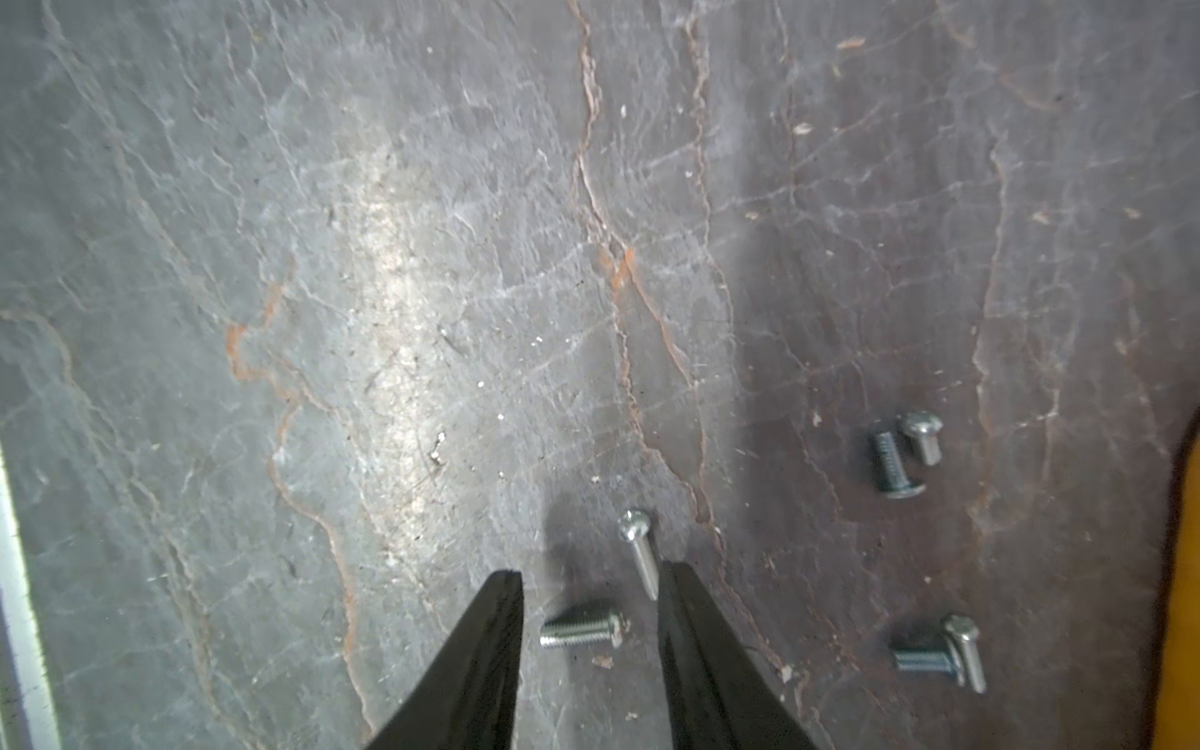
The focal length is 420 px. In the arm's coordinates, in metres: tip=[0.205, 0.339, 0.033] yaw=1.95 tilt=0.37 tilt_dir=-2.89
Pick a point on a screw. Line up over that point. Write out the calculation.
Screw: pixel (635, 522)
Spot straight below the gripper: (590, 548)
Error right in the image ≈ 0.012 m
Error up in the image ≈ 0.008 m
Image right, in the arm's axes = (cos(yaw), sin(yaw)) = (cos(1.95), sin(1.95)) = (-0.370, 0.929)
Image up, in the arm's axes = (-sin(yaw), cos(yaw)) = (-0.929, -0.370)
Move = error right * image right + error up * image up = 0.012 * (-0.370, 0.929) + 0.008 * (-0.929, -0.370) = (-0.012, 0.008) m
Goal = tip + move = (0.205, 0.339) + (-0.012, 0.008) = (0.193, 0.347) m
Length of the move = sqrt((-0.012)^2 + 0.008^2) = 0.014 m
Lined up already (within 0.02 m)? 0.014 < 0.02, so yes
